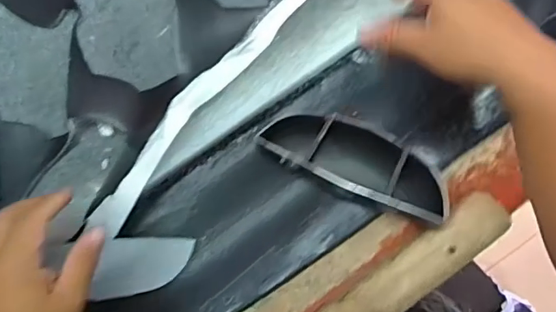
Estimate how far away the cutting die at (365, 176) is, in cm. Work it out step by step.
Edges: (262, 129), (448, 213)
Real span ≈ 18.9 cm
Span in pixels = √((448 − 262)² + (213 − 129)²) = 204 px
Focal length ≈ 500 px
Distance = focal length × real span / span in pixels = 500 × 18.9 / 204 = 46.3 cm
